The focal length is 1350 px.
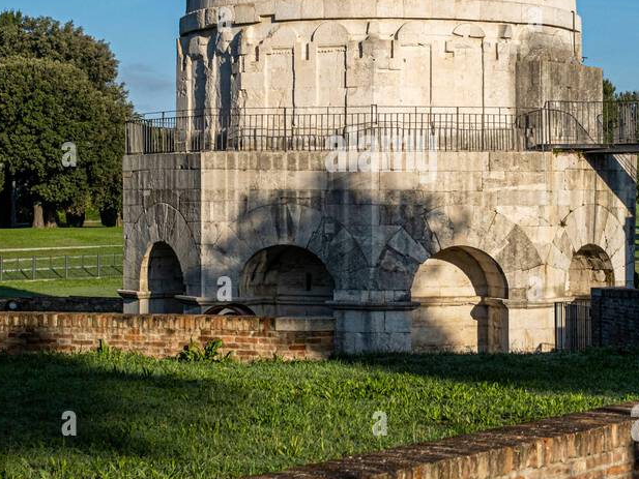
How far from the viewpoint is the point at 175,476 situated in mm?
8980

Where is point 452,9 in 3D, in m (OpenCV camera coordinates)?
(2.82, -4.89, 28.50)

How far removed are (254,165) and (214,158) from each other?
0.79 metres

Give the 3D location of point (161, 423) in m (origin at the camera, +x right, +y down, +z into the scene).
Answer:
(-1.35, 1.57, 11.65)

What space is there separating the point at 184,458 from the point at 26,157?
66.5 meters

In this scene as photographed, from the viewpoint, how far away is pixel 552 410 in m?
12.2

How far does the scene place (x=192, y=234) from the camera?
27.0 metres

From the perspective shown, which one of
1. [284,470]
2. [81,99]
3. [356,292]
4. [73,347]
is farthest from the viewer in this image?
[81,99]

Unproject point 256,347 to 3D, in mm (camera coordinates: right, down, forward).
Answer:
(-860, 1470, 18542)

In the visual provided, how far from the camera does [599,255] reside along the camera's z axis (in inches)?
1160

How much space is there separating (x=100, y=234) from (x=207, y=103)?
43777mm

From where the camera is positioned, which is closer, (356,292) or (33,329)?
(33,329)

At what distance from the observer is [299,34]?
94.1 ft

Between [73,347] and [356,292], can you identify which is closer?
[73,347]

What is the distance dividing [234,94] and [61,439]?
19.1 m

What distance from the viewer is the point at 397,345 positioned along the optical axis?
2591 cm

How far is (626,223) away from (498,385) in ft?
52.7

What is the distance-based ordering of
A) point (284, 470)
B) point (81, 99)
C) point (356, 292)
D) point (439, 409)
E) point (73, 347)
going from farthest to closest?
point (81, 99)
point (356, 292)
point (73, 347)
point (439, 409)
point (284, 470)

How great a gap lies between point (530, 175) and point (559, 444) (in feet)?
57.6

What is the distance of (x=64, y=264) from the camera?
58958 mm

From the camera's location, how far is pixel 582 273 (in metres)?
30.0

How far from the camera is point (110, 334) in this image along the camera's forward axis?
19071 millimetres
